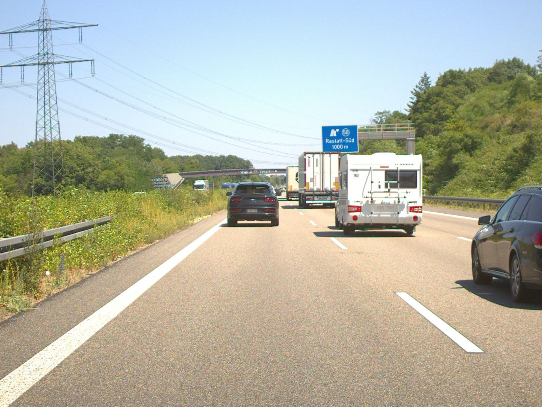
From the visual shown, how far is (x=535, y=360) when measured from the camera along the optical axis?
10.1 m

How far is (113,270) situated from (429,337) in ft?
34.0

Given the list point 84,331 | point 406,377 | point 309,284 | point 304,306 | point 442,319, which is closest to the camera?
point 406,377

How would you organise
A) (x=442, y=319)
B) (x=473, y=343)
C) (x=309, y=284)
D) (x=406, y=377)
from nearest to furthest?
(x=406, y=377)
(x=473, y=343)
(x=442, y=319)
(x=309, y=284)

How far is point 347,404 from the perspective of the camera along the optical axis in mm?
8126

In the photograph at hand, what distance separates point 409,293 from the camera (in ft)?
53.5

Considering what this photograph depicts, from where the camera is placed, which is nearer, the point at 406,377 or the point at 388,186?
the point at 406,377

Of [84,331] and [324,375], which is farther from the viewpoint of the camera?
[84,331]

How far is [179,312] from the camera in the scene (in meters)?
14.0

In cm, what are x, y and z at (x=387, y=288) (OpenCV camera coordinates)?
(173, 125, 1728)

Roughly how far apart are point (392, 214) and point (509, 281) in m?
17.2

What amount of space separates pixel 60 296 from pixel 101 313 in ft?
8.34

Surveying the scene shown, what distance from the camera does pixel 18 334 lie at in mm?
12034

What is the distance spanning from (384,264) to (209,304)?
25.8 feet

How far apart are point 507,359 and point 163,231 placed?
2236 centimetres

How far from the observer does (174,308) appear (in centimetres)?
1451

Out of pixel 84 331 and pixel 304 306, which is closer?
pixel 84 331

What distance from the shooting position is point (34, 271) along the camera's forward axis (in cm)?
1572

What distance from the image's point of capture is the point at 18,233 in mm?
18068

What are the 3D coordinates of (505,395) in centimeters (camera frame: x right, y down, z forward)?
(173, 140, 856)

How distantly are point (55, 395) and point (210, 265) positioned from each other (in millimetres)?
13853

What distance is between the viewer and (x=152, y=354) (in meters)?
10.6

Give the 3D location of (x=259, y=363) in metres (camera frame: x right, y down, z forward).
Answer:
(-0.10, 1.37, 10.05)
